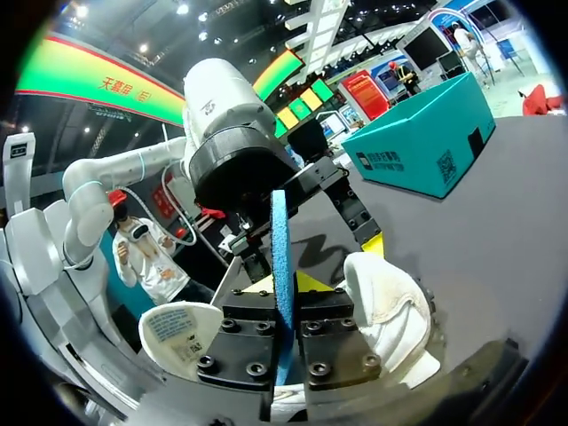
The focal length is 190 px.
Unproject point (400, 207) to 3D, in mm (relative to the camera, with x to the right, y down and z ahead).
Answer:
(215, 5, 307)

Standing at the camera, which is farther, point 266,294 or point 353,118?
point 353,118

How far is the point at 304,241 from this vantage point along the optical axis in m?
0.485

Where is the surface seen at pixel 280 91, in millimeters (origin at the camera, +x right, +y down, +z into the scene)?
(-269, -4794, 6981)

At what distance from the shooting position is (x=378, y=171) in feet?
1.391

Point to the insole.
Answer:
[281,240]

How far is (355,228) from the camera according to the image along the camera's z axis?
0.466 feet

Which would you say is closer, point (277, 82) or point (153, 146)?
point (153, 146)

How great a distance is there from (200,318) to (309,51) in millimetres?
8608

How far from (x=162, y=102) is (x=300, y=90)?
5.427 metres

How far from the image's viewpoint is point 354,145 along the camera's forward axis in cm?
45.6

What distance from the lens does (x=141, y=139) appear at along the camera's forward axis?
5.045m

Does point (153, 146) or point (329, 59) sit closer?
point (153, 146)

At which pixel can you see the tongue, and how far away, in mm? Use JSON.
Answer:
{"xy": [181, 334], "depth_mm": 100}

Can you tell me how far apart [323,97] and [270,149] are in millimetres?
8172

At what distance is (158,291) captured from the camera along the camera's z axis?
96.8 cm

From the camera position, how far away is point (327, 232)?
0.450m

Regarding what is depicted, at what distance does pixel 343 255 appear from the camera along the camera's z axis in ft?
1.049

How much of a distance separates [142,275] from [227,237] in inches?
51.19
